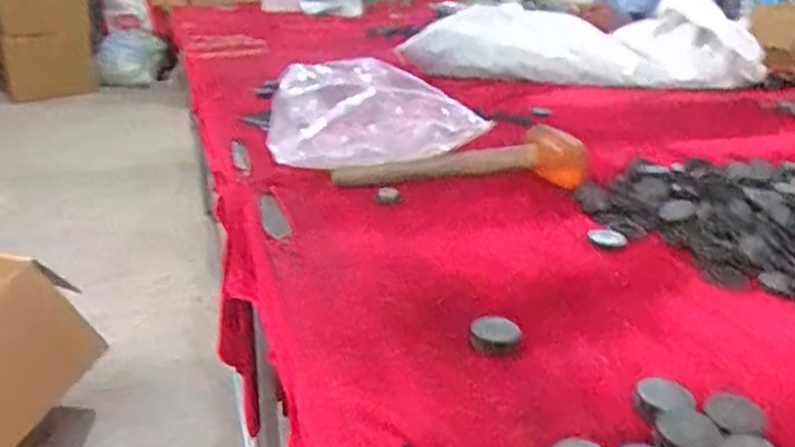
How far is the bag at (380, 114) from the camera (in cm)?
83.7
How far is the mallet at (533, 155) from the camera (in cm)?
83.1
